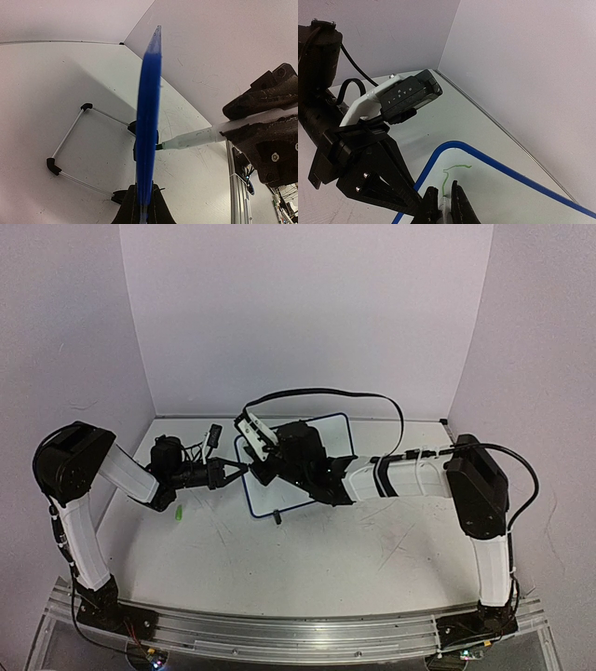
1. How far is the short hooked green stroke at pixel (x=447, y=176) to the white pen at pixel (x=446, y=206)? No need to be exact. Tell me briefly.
approx 53 mm
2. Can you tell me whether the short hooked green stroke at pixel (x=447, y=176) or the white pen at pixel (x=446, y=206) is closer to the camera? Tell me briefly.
The white pen is nearer the lens.
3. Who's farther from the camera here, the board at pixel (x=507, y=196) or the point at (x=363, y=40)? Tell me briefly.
The point at (x=363, y=40) is the more distant one.
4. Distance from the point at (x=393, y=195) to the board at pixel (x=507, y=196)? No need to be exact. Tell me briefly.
Around 108 mm.
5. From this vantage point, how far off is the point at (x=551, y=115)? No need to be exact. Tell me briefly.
I'd say 410 mm.
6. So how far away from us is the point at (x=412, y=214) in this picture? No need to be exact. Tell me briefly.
Roughly 135 mm.
